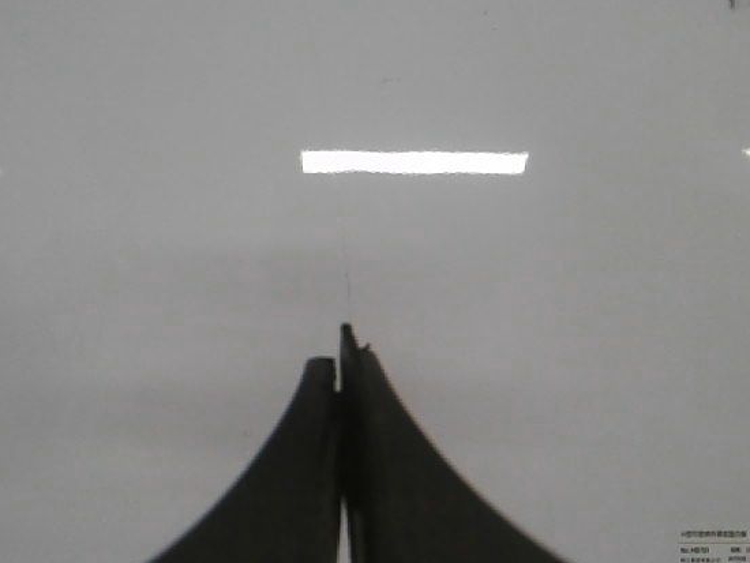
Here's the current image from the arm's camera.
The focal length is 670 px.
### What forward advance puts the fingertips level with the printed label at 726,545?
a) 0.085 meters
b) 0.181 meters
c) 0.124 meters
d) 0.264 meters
c

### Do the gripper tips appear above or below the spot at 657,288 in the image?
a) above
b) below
b

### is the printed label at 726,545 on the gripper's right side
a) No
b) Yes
b

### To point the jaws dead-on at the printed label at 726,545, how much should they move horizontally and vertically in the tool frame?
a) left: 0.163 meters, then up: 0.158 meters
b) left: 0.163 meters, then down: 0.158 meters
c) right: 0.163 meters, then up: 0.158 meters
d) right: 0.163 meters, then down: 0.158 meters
d

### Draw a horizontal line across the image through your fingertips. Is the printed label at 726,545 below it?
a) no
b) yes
b

